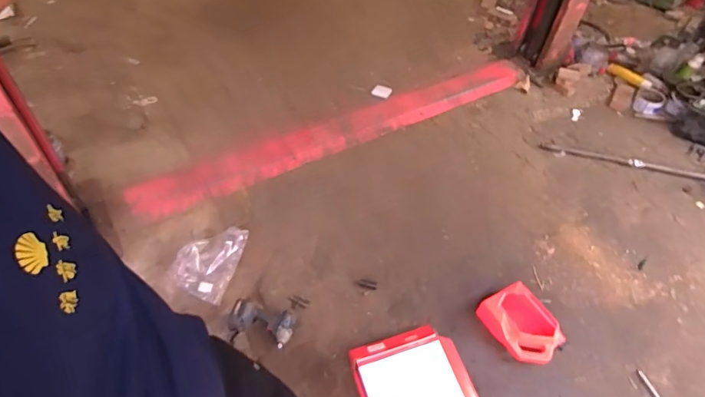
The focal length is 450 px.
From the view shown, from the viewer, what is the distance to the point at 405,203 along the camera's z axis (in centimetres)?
205.9

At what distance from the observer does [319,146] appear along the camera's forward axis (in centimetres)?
223.9

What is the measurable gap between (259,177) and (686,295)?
181.9 cm

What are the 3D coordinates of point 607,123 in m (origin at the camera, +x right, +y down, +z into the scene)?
(1.367, -0.404, 2.455)

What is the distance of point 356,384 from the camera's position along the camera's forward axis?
1472 millimetres

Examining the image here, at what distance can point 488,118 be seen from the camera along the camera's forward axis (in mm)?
2506

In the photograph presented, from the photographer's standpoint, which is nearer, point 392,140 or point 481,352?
point 481,352

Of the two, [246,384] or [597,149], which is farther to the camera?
[597,149]

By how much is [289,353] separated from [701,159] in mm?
2172

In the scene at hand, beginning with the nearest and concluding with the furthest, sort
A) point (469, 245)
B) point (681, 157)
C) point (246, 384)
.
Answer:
point (246, 384)
point (469, 245)
point (681, 157)

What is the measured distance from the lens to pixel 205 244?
1848mm

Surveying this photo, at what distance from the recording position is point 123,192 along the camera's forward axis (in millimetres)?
2089

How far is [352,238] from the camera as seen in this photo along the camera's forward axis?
77.16 inches

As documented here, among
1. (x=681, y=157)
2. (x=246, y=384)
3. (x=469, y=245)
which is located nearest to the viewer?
(x=246, y=384)

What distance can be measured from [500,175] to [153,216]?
1.662 m

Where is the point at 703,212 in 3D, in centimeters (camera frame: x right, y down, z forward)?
(154.9, 6.1, 204.3)

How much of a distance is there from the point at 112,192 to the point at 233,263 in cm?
79.0

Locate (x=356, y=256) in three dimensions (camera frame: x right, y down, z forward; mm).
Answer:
(16, 247, 1903)

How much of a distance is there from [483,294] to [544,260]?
1.150ft

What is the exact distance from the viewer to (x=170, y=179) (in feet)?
6.941

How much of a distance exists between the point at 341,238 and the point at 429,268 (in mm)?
396

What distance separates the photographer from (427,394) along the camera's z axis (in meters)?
1.438

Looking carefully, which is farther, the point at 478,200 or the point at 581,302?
the point at 478,200
